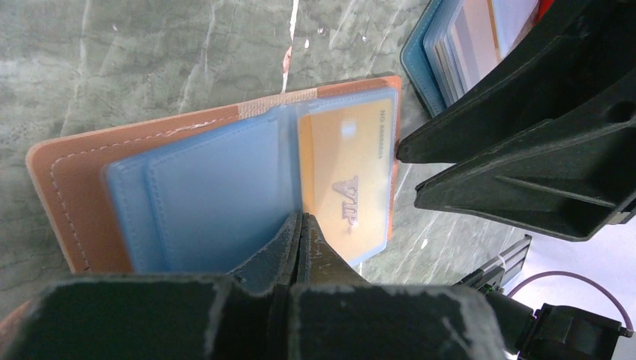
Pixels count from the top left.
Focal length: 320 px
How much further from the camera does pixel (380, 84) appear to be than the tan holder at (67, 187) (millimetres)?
81mm
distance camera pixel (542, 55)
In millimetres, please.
146mm
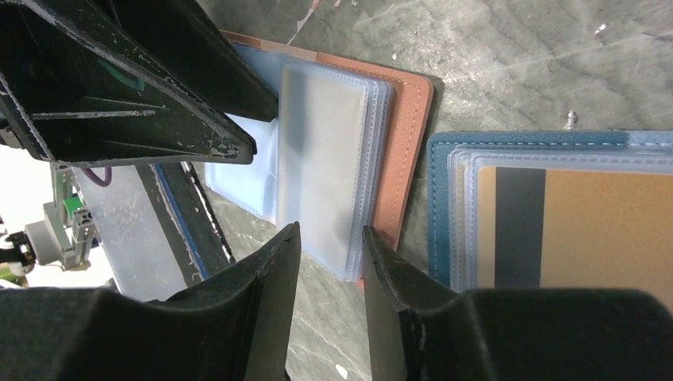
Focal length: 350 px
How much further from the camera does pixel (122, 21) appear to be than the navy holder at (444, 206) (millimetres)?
29mm
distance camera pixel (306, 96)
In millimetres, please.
154mm
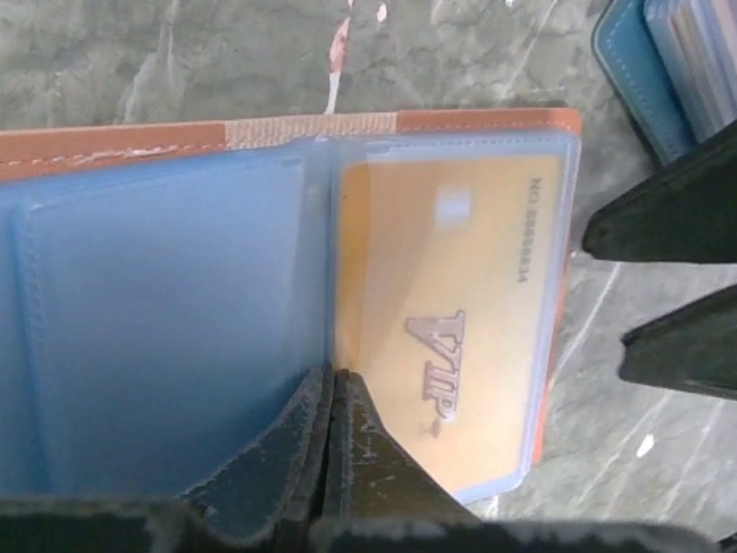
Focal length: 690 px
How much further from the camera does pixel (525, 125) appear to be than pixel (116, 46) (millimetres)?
61mm
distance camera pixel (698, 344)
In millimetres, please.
142mm
